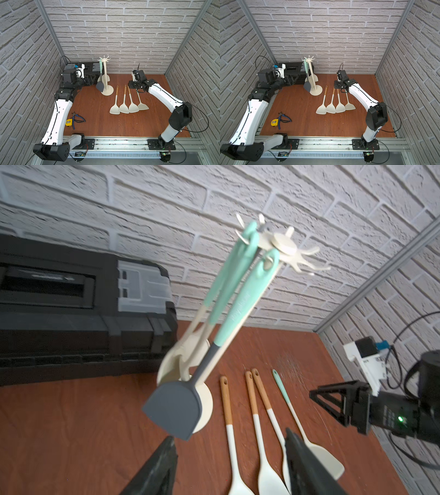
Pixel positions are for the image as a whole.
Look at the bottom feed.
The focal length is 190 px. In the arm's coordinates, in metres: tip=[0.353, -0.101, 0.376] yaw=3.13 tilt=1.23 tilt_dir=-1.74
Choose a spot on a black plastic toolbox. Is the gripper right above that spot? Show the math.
Black plastic toolbox: pixel (45, 313)
Going straight down, the gripper lands at: (151, 490)
Gap right in the image ≈ -0.218 m
Gap up in the image ≈ 0.175 m
Image right, in the arm's axes = (cos(yaw), sin(yaw)) = (cos(3.13), sin(3.13)) = (-1.000, 0.012)
Image up, in the arm's axes = (-sin(yaw), cos(yaw)) = (-0.012, -1.000)
Move = gap right * image right + gap up * image up = -0.218 * (-1.000, 0.012) + 0.175 * (-0.012, -1.000) = (0.216, -0.178) m
Target = tip + move = (0.353, -0.101) + (0.216, -0.178) = (0.569, -0.279) m
Length of the move = sqrt(0.216^2 + (-0.178)^2) = 0.280 m
Lined up (within 0.02 m)? 0.280 >= 0.02, so no
